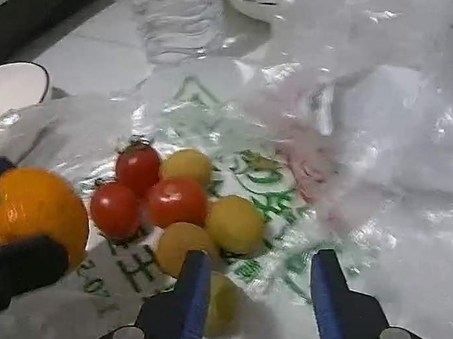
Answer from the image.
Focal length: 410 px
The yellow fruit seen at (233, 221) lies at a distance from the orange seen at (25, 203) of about 8.6 centimeters.
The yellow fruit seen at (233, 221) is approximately 2.5 centimeters in width.
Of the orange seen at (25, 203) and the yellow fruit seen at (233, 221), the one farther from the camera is the yellow fruit.
